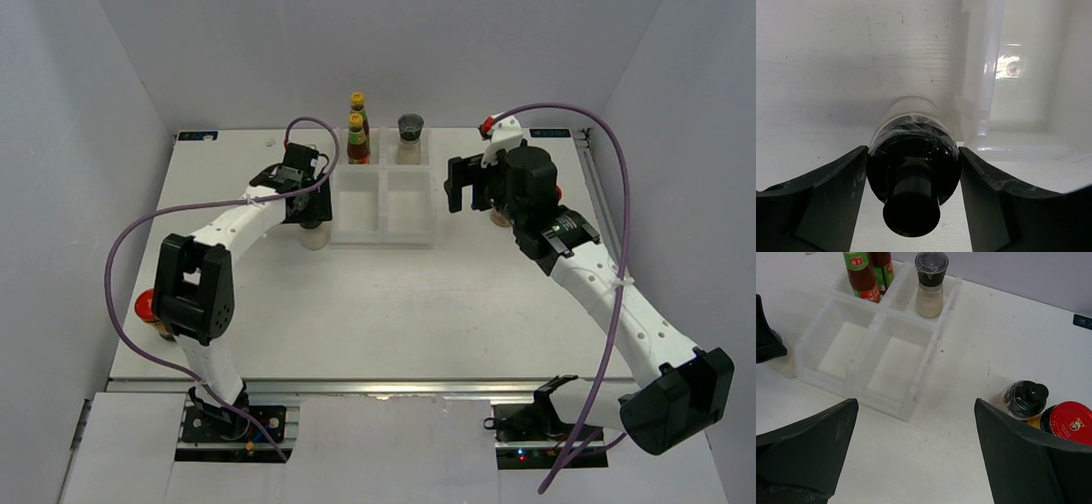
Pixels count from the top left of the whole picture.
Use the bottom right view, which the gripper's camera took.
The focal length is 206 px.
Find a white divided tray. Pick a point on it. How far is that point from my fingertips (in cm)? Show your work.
Where the fingertips would meet: pixel (915, 404), depth ≈ 14.9 cm
White divided tray: pixel (879, 396), depth ≈ 38.6 cm
Ahead = object depth - fingertip depth = 38.6 - 14.9 = 23.7 cm
Right of the fingertips ≈ -7.7 cm
Down from the fingertips ≈ 1.3 cm
Distance = √(ahead² + right² + down²) = √(23.7² + (-7.7)² + 1.3²) = 25.0 cm
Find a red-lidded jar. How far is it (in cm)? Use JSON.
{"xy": [1071, 422], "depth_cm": 28.3}
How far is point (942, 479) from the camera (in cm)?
38.0
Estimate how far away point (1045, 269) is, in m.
0.44
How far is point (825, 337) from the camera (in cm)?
44.4
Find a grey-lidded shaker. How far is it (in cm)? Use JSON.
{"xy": [930, 286], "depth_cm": 40.6}
